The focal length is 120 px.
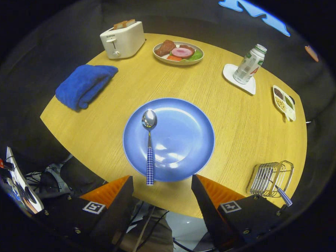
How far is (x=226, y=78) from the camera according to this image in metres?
0.36

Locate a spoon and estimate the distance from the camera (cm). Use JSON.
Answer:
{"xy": [149, 148], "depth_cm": 26.6}

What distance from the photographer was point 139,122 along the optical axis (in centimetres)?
28.6

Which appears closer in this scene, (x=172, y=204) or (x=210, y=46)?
(x=172, y=204)

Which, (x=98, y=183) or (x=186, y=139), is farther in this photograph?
(x=98, y=183)

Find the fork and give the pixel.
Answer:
[283,196]

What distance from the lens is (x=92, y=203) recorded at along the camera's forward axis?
6.1 centimetres

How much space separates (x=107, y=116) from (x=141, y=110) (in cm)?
11.0

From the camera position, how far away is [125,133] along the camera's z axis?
0.845ft

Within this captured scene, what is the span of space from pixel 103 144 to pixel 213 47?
2.287 ft

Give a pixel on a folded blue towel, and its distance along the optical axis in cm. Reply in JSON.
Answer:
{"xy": [85, 85], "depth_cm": 28.0}

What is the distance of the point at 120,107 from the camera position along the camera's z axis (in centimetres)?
32.4

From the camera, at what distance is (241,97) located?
1.136 ft

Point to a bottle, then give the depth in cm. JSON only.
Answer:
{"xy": [250, 64], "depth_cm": 26.6}

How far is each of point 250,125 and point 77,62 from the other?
0.78 metres

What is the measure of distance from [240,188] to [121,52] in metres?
0.66

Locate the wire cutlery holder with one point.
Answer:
(271, 179)

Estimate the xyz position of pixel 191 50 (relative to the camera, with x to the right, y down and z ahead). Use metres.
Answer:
(0.101, -0.354, 0.402)

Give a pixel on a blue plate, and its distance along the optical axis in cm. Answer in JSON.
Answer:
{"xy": [183, 136], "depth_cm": 28.3}

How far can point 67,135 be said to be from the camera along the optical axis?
288 mm

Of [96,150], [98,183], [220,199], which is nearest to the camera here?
[220,199]

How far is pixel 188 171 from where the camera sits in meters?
0.24

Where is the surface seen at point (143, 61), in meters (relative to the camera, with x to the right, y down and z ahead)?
(-0.095, -0.297, 0.414)
